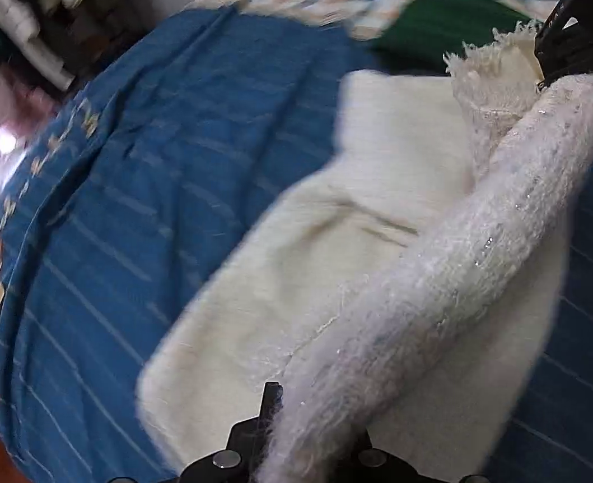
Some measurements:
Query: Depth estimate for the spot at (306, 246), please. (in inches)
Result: It's about 12.5 inches away.
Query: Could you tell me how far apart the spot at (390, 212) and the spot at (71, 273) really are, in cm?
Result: approx 37.1 centimeters
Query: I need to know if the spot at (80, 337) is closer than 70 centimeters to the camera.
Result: yes
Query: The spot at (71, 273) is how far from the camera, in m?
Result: 0.356 meters from the camera.
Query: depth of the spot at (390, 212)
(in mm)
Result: The depth is 312 millimeters.
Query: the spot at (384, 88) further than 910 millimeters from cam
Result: no
